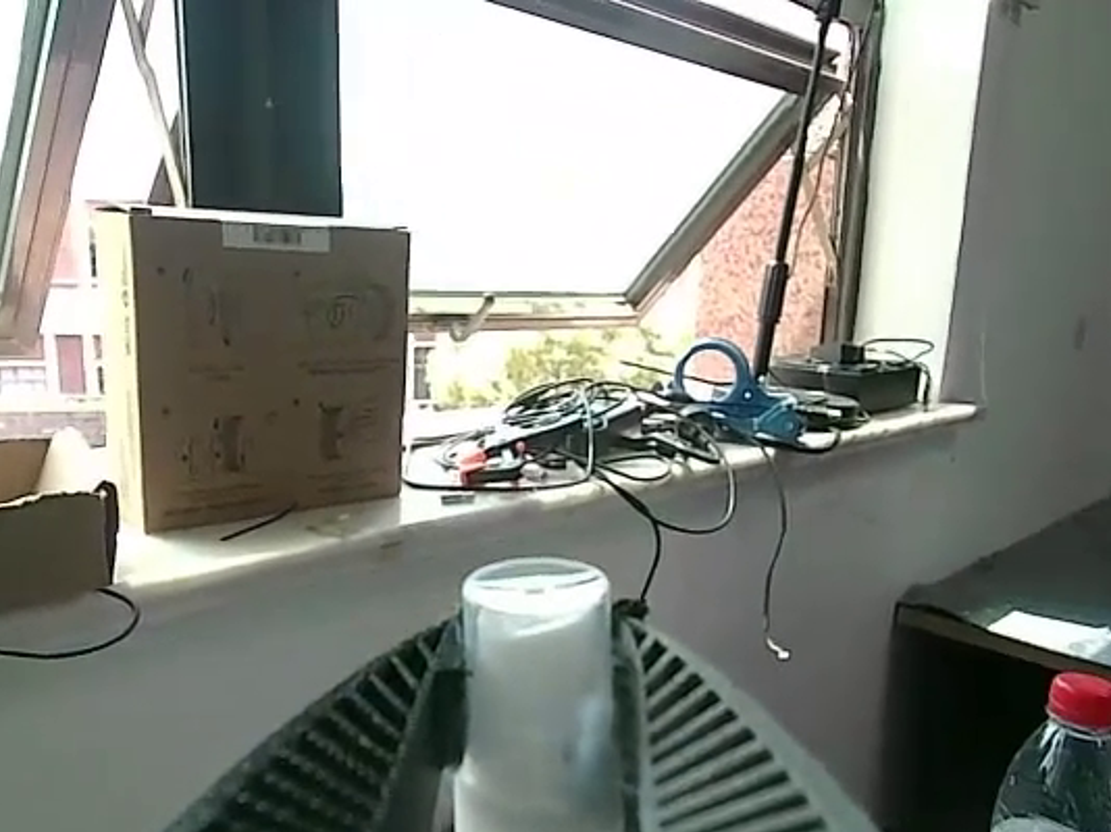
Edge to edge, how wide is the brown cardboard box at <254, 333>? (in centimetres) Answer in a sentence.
The width across the brown cardboard box at <254, 333> works out to 18.4 centimetres.

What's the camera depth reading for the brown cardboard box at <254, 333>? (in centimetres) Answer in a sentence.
Looking through the camera, the brown cardboard box at <254, 333> is about 56.3 centimetres away.

